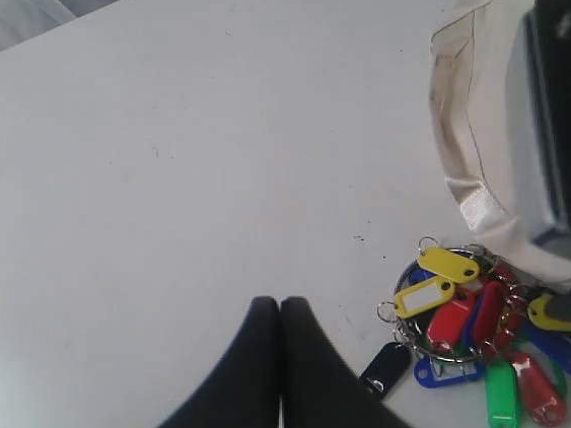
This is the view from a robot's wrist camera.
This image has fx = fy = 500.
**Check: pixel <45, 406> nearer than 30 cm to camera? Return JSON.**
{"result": false}

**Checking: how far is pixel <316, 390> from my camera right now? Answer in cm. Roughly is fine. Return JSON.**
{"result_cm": 8}

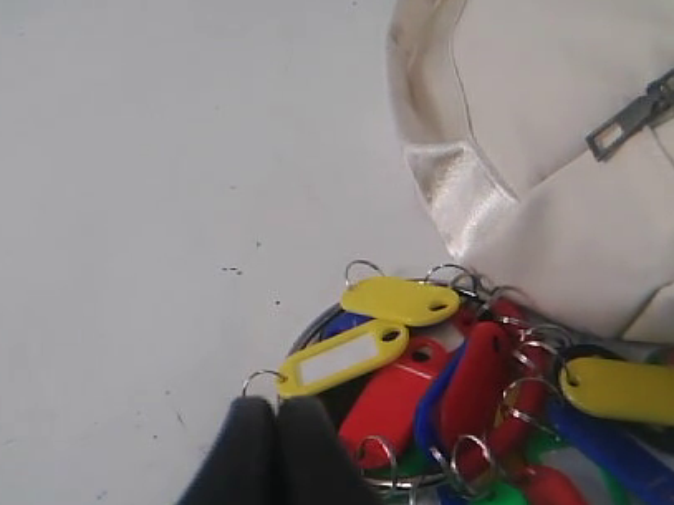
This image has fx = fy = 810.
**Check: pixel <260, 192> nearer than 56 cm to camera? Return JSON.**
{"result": true}

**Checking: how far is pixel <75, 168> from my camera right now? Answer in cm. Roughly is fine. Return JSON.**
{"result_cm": 39}

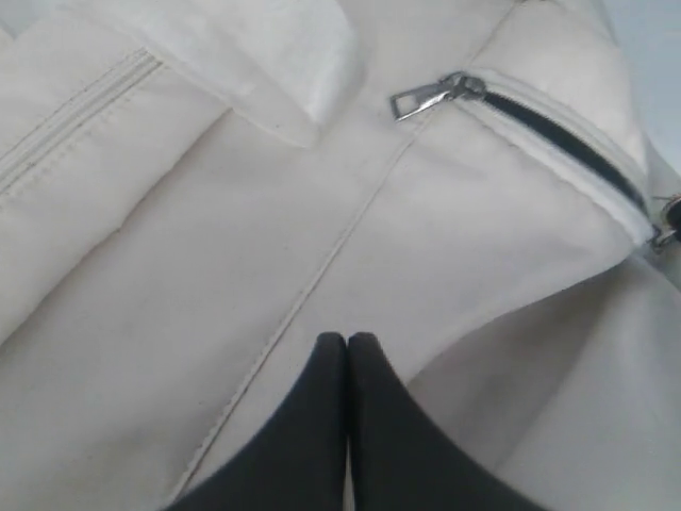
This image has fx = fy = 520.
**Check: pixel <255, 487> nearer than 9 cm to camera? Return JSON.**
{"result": true}

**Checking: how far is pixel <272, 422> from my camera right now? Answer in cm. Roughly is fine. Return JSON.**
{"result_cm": 8}

